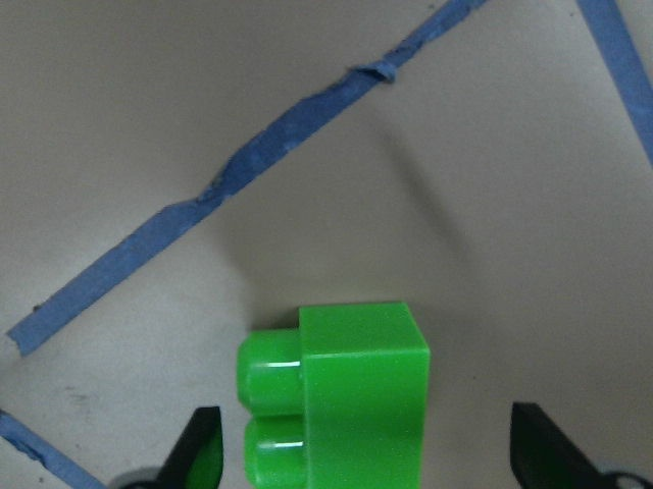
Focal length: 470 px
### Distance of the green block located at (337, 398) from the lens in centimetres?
It's roughly 14.1 cm from the lens.

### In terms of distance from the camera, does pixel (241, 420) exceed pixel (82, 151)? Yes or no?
Yes

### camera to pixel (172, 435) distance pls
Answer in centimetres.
It's 17.8 cm away.

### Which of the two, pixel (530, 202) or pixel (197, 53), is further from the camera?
I think pixel (530, 202).

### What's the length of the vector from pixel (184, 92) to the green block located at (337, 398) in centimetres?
Just about 10.1 cm.

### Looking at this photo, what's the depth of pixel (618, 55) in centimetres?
That's 14.4 cm.

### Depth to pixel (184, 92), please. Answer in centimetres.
The camera is 13.6 cm from pixel (184, 92).

